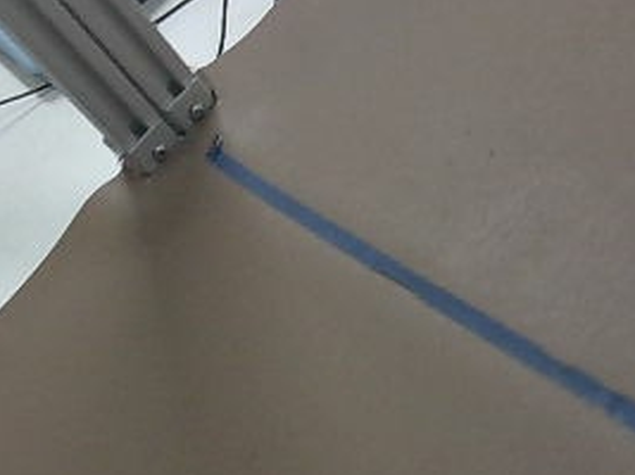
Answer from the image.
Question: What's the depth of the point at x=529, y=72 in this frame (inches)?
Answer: Around 22.0 inches

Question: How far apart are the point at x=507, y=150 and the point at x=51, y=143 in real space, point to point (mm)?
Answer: Around 497 millimetres

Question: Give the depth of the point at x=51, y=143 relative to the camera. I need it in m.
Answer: Around 0.919 metres

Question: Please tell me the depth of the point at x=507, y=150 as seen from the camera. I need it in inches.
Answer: Around 21.1 inches

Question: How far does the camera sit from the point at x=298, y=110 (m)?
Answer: Around 0.626 metres

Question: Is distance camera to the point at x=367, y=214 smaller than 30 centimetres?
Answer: Nope

